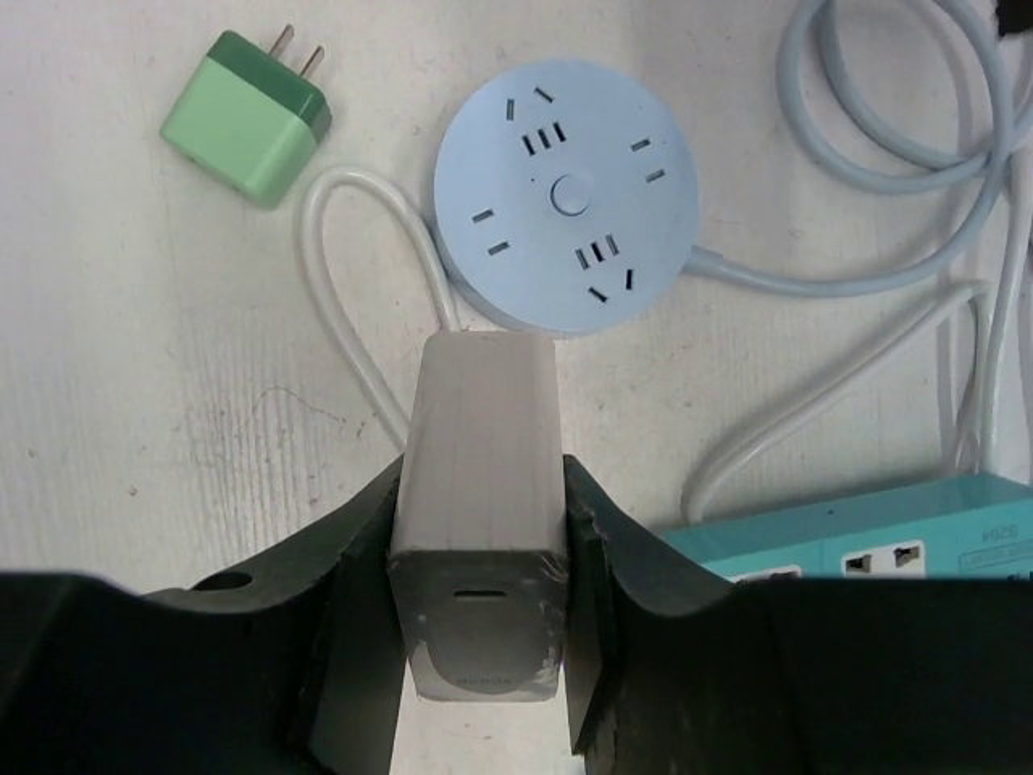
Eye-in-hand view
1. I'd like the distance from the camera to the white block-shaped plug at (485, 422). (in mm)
Its depth is about 116 millimetres.
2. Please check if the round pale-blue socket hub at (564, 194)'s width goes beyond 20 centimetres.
nope
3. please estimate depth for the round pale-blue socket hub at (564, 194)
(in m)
0.23 metres from the camera.
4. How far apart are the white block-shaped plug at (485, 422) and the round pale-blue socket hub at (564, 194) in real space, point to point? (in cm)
About 14 centimetres, straight-line.
